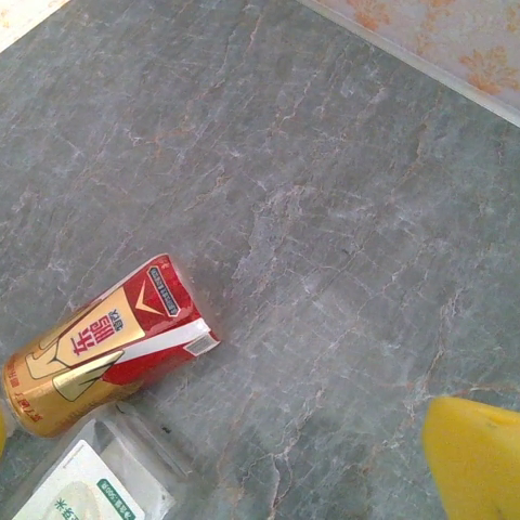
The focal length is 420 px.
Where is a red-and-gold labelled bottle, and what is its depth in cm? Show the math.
Location: (139, 330)
Endpoints: (9, 405), (194, 296)
Apparent size = √((194 - 9)² + (405 - 296)²) = 215 px
Real size ≈ 13.6 cm
Depth = focal length · real size / apparent size = 420 · 13.6 / 215 = 26.6 cm
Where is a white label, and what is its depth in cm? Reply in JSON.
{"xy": [81, 490], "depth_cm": 24.8}
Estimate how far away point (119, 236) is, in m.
0.372
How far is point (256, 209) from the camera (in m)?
0.353
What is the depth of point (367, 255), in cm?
31.8
